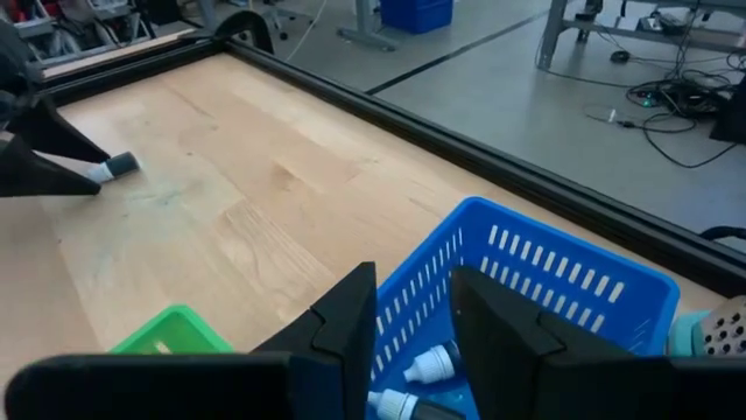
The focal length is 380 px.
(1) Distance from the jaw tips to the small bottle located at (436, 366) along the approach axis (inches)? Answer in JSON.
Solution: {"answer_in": 2.4}
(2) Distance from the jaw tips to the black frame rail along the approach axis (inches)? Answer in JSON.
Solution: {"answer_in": 4.6}
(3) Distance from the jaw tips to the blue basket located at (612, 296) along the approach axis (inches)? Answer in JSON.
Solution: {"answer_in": 3.0}
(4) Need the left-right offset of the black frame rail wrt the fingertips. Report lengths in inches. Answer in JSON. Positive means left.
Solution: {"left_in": -7.5}
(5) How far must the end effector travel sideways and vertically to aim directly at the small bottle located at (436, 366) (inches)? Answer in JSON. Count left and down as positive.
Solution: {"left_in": -0.8, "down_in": 3.5}
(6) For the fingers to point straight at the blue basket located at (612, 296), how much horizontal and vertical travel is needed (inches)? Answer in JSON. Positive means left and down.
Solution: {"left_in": -4.6, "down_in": 2.3}
